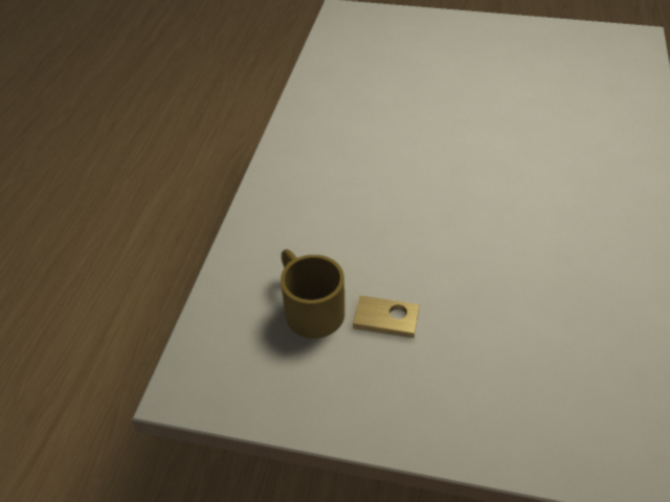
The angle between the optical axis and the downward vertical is 42°.
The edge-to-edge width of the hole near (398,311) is 2.1 cm.
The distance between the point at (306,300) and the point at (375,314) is 9.7 cm.
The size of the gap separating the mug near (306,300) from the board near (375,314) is 1.2 cm.
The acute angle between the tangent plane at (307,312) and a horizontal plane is 90°.
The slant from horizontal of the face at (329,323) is 89°.
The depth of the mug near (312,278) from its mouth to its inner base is 6.3 cm.
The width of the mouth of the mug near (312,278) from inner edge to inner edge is 6.2 cm.
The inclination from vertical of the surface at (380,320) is 90°.
